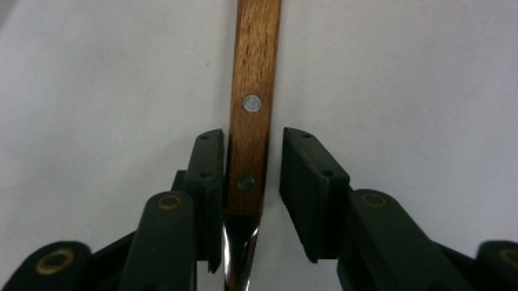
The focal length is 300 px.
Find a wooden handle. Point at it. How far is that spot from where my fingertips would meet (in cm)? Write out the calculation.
Where the fingertips would meet: pixel (254, 152), depth ≈ 11.4 cm
Wooden handle: pixel (241, 177), depth ≈ 8.6 cm
Forward = object depth − fingertip depth = 8.6 − 11.4 = -2.8 cm
Right of the fingertips ≈ -0.6 cm
Down from the fingertips ≈ 0.5 cm
Straight-line distance = √(forward² + right² + down²) = √((-2.8)² + (-0.6)² + 0.5²) = 2.9 cm
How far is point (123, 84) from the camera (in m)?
0.112
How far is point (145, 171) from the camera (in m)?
0.110
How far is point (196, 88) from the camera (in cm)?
11.2
